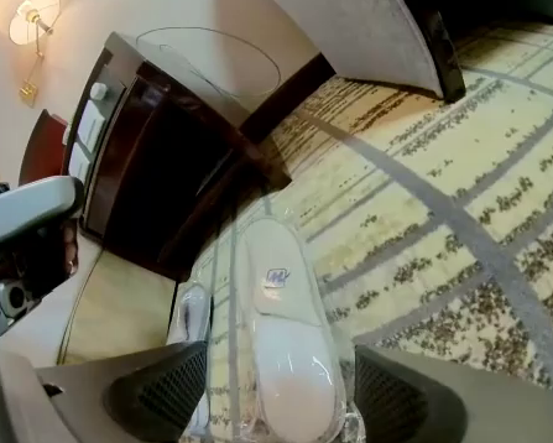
Seen from the camera, the point at 210,380 lies at a depth of 24.7 cm.
Seen from the camera, the point at 311,114 lies at a depth of 58.9 cm.
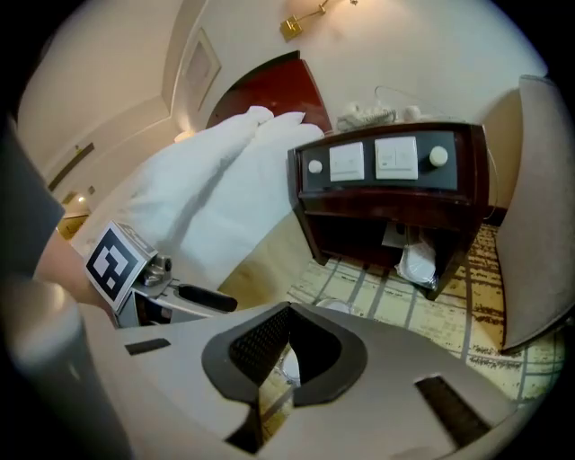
Seen from the camera, the point at 322,270 lies at a depth of 60.8 cm.
Seen from the camera, the bed at 207,189 lies at a depth of 27.8 cm.
